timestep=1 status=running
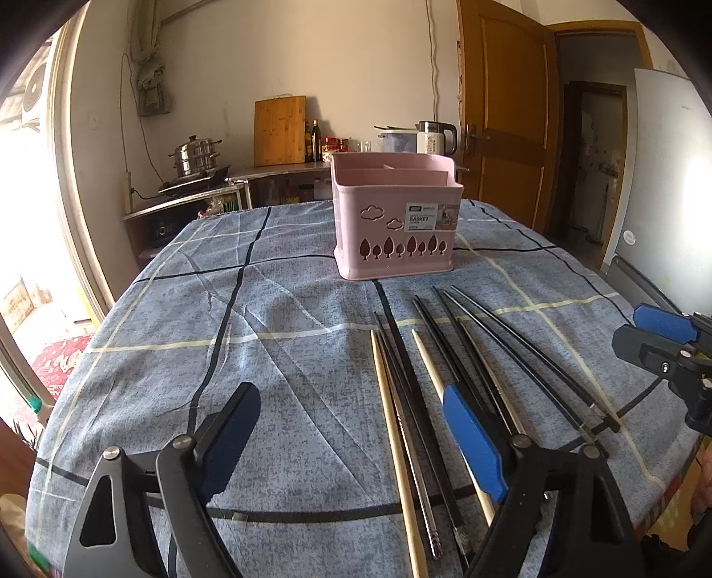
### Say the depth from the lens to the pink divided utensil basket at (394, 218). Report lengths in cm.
28.4

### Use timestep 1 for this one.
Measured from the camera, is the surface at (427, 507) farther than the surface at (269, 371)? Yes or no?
no

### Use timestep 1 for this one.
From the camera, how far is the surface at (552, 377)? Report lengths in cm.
18.4

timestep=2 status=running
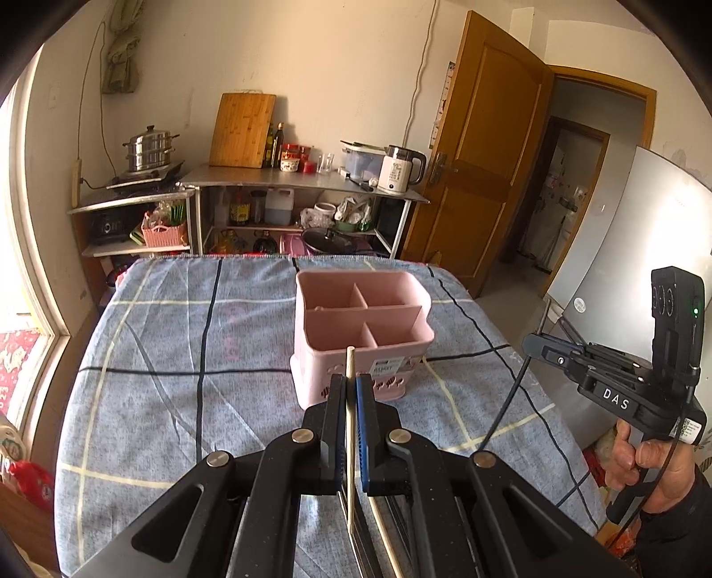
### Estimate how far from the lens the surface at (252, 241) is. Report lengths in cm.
157.9

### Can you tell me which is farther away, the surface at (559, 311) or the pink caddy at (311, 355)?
surface at (559, 311)

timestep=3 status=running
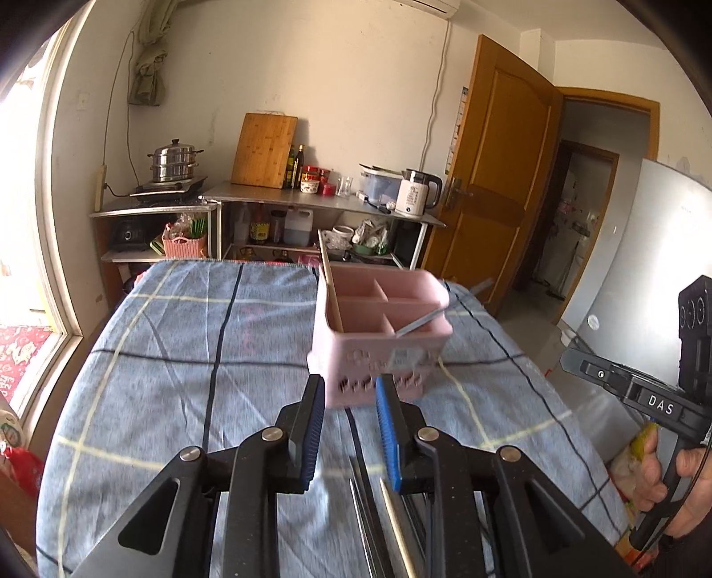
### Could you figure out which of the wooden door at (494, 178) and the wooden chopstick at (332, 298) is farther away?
wooden door

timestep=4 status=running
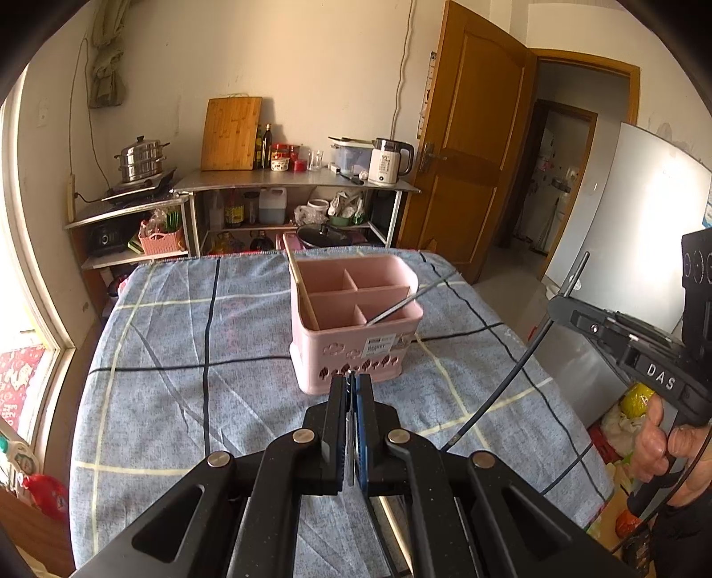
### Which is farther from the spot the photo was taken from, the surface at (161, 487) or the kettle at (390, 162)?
kettle at (390, 162)

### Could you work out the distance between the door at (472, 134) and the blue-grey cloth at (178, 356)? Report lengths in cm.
170.1

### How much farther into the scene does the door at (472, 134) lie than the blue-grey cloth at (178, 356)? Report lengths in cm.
89.2

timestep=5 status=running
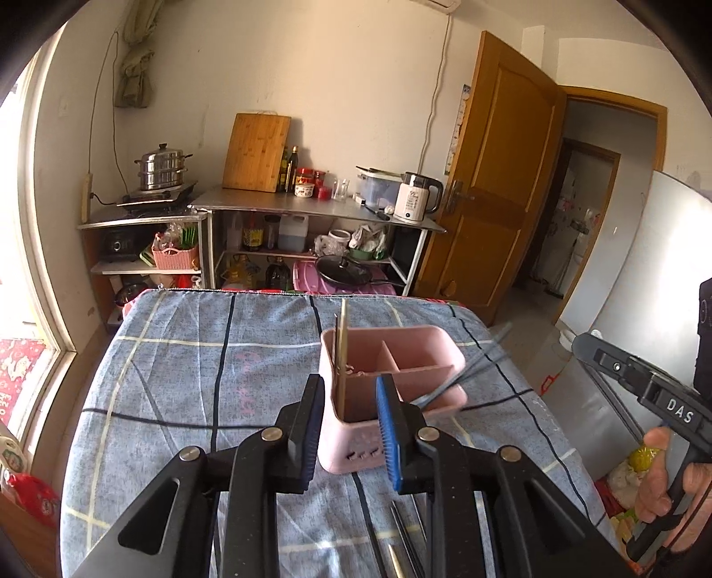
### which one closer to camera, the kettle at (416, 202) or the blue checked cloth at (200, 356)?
blue checked cloth

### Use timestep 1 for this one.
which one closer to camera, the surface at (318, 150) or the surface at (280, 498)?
surface at (280, 498)

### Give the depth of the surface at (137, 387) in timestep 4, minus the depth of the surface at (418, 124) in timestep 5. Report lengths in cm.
-106.0

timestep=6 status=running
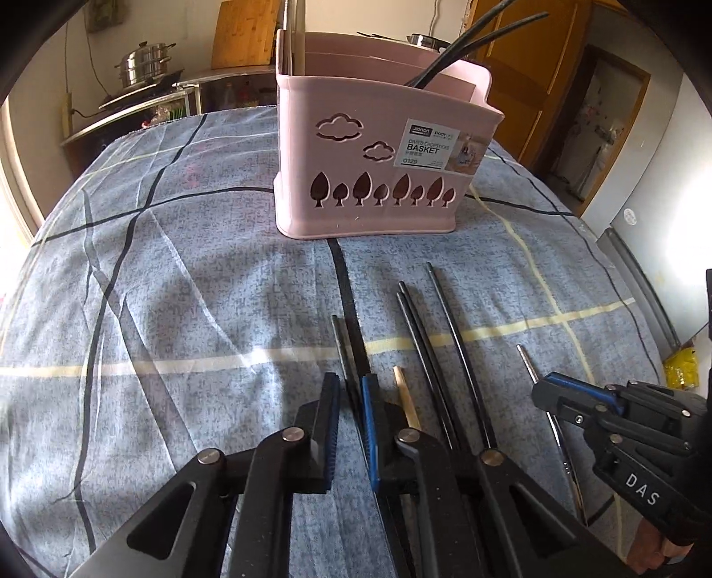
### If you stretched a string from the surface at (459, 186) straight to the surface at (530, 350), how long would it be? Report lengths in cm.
12.8

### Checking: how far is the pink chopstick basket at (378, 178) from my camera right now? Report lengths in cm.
16.0

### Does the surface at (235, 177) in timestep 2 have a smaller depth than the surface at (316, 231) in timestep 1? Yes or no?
no

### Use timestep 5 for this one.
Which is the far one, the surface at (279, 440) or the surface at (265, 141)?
surface at (265, 141)

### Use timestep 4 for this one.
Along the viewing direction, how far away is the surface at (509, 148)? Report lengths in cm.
133.6

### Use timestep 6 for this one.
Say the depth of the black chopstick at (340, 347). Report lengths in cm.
13.8

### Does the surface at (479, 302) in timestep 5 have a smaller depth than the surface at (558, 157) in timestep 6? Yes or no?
yes

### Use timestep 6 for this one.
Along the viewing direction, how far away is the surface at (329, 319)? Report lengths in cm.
14.7

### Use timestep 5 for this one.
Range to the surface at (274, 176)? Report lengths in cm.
129.0

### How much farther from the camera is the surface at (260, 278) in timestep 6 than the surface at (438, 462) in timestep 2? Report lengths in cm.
8.6

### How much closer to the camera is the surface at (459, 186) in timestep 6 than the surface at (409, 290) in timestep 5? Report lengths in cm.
142.5

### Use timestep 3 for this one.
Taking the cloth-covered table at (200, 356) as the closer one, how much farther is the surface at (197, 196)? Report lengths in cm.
76.8

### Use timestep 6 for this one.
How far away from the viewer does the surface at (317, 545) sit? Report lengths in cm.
8.3

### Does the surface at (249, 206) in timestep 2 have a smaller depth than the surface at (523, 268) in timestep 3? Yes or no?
yes

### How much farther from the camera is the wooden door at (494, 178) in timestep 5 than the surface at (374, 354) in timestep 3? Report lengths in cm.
98.0

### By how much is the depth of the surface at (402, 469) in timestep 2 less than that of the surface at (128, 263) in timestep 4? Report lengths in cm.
106.1

